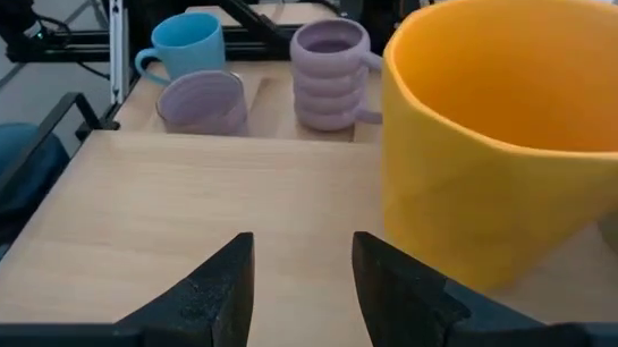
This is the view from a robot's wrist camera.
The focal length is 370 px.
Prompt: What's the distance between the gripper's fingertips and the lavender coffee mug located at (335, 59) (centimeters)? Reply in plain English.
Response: About 30.3 cm.

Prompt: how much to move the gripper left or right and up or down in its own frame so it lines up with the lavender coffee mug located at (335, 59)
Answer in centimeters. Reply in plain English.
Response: You'd move 5.1 cm right and 4.2 cm up.

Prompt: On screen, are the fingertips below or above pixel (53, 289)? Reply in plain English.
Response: The fingertips appear above pixel (53, 289) in the image.

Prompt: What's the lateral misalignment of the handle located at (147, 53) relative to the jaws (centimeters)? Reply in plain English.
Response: It's 17.3 cm left.

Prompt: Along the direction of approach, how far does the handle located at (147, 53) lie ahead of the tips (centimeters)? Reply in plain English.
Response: 40.8 cm or so.

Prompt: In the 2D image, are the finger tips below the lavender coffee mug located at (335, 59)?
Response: Yes.

